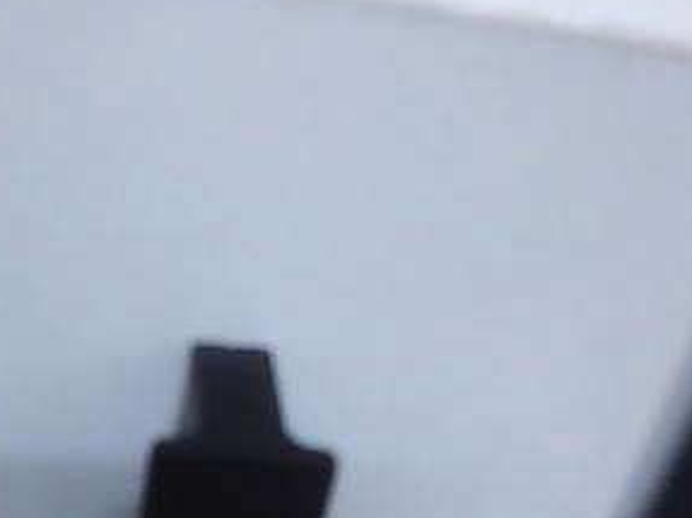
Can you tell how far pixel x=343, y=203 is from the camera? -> 8.1 centimeters
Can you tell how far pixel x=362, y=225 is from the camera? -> 8.2 centimeters
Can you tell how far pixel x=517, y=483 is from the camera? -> 9.7 centimeters
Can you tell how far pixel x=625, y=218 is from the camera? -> 8.4 centimeters
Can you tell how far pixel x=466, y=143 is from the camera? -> 8.0 centimeters
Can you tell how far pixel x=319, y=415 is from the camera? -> 8.9 centimeters
